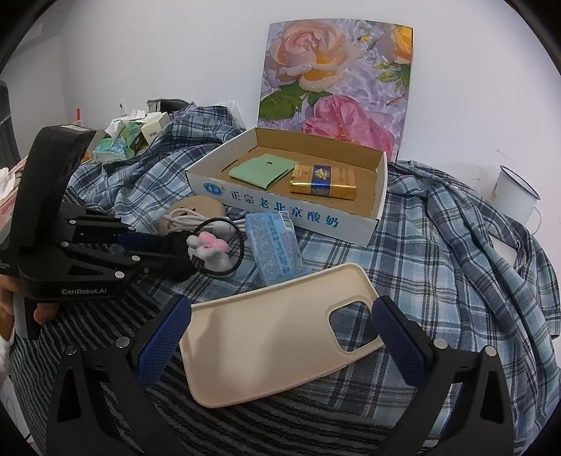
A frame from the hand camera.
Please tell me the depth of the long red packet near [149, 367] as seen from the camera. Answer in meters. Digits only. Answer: Long red packet not found
Give me the range from the camera to the surface at [283, 121]. Answer in meters. Digits only. Answer: 0.398
Depth-wise, the surface at [271, 183] or the plaid cloth near [438, 246]: which comes first? Answer: plaid cloth near [438, 246]
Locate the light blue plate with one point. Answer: Not in frame
